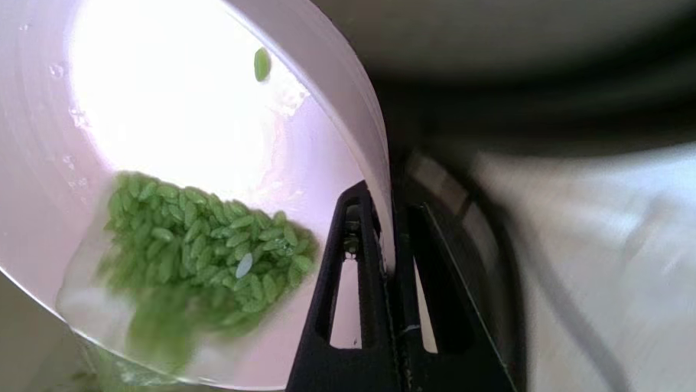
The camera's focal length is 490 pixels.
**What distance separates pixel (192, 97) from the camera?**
16.6 cm

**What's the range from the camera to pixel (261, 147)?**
17.0 cm

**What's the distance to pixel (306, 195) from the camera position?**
17.2 cm

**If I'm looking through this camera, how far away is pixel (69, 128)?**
17.6 cm

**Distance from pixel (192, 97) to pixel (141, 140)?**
3.1 cm

